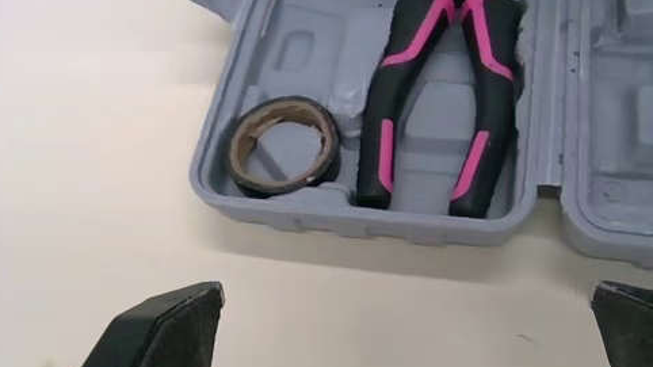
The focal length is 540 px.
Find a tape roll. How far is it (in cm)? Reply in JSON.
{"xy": [298, 110], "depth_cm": 20.3}
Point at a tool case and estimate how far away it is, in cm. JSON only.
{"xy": [641, 83], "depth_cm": 19.0}
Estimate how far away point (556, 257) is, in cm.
17.6
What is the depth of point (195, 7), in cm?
25.0
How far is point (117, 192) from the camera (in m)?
0.212
